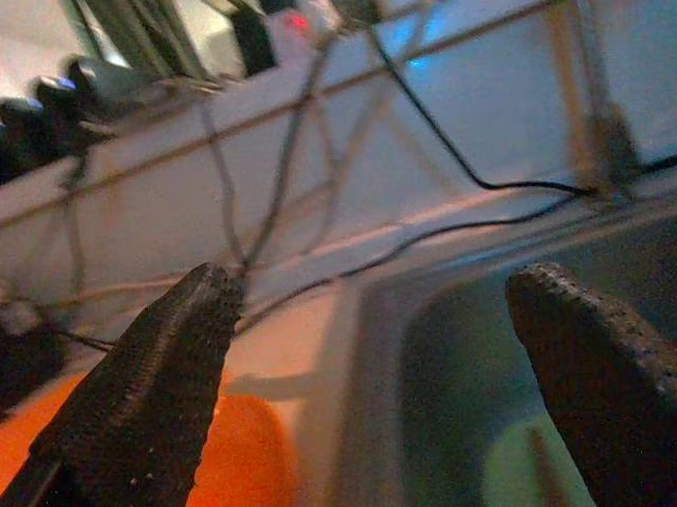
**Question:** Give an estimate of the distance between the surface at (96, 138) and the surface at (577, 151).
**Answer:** roughly 19.8 inches

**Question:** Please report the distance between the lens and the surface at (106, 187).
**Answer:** 19.4 inches.

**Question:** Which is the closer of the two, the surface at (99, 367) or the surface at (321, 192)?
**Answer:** That's the surface at (99, 367).

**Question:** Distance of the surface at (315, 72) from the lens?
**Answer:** It's about 16.4 inches away.

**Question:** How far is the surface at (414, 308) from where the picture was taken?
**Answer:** Maybe 14.5 inches.

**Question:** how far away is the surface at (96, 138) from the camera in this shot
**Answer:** Around 17.8 inches.

